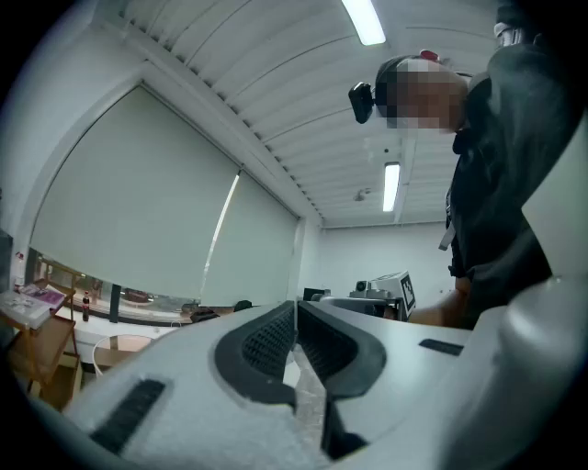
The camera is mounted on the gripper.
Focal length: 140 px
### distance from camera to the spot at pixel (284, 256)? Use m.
2.611 meters.

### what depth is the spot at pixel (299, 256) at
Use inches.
110.2 inches.

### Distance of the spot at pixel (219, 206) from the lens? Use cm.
151.1 centimeters.

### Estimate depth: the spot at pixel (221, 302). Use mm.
1427 millimeters.

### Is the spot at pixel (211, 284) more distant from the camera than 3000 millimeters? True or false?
False.

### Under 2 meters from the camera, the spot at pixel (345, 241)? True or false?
False.

